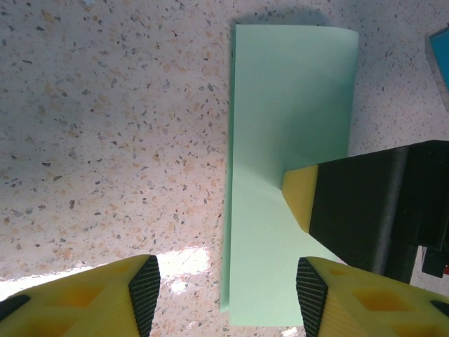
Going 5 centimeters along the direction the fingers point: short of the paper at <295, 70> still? Yes.
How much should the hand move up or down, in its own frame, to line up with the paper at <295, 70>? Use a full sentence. The gripper's vertical error to the paper at <295, 70>, expressed in its own frame, is 4.8 centimeters up.
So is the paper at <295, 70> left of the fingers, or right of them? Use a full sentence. To grasp the paper at <295, 70>, the jaws have to slide right.
